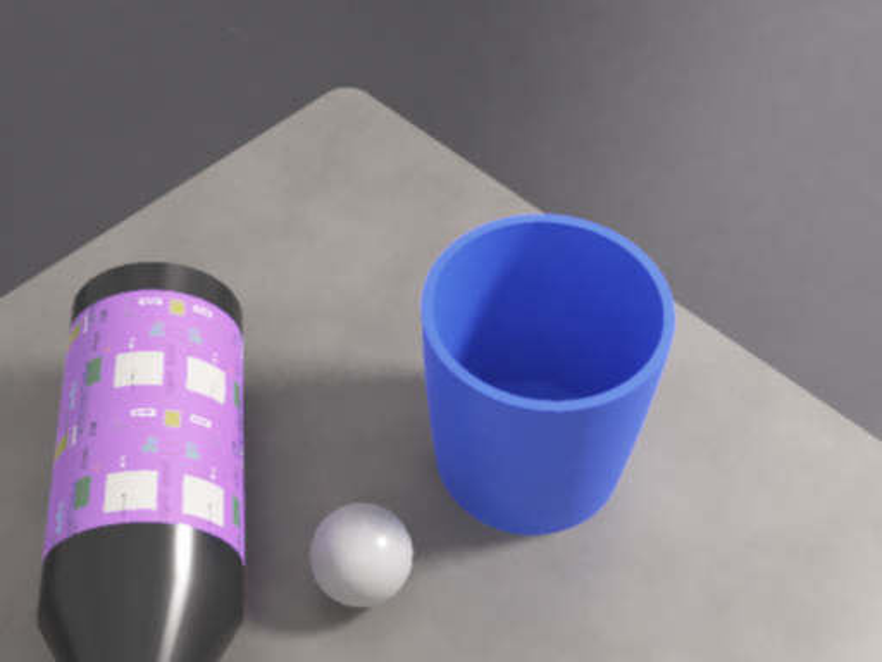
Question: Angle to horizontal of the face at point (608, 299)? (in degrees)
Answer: 87

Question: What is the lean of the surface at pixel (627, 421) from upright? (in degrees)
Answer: 3

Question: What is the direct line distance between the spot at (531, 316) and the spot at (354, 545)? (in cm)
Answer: 12.3

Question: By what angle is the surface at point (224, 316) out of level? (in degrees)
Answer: 61

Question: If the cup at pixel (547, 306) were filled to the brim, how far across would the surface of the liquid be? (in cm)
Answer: 8.2

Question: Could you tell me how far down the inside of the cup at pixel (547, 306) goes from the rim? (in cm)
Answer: 9.4

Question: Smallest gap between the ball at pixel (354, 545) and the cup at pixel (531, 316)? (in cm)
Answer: 2.8

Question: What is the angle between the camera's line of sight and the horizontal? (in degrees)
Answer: 52

